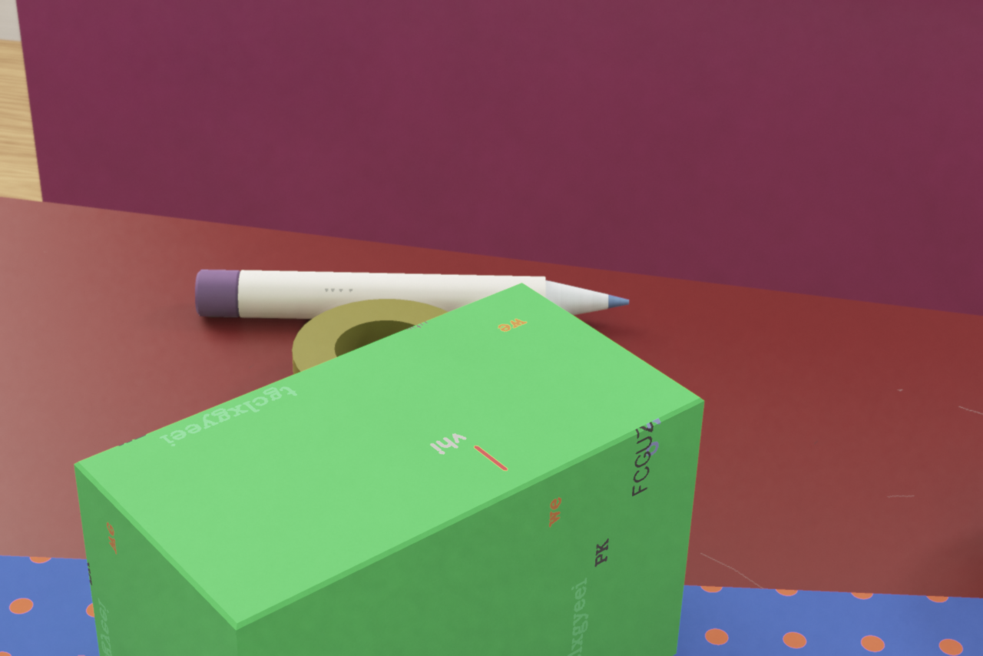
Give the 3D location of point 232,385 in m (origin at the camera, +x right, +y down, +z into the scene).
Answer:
(-0.083, 0.019, 0.553)

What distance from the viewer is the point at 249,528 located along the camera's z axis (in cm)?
36.0

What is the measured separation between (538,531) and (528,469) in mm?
16

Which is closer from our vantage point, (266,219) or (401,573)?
(401,573)

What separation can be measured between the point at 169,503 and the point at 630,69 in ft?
1.659

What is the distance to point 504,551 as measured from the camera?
381 millimetres

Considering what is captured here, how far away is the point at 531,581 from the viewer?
39.2 cm

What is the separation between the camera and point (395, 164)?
87.9 cm

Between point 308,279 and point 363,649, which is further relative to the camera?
point 308,279

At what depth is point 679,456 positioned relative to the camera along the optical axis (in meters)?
0.408

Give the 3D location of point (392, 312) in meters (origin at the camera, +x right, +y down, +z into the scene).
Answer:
(-0.032, -0.005, 0.556)

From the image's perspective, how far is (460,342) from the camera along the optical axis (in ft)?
1.384

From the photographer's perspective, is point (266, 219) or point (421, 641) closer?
point (421, 641)

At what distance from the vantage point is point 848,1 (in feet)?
2.583

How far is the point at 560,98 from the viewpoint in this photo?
0.841 m

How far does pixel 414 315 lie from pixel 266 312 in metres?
0.056

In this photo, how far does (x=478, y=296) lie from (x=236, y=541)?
0.764 feet

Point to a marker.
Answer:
[356, 287]
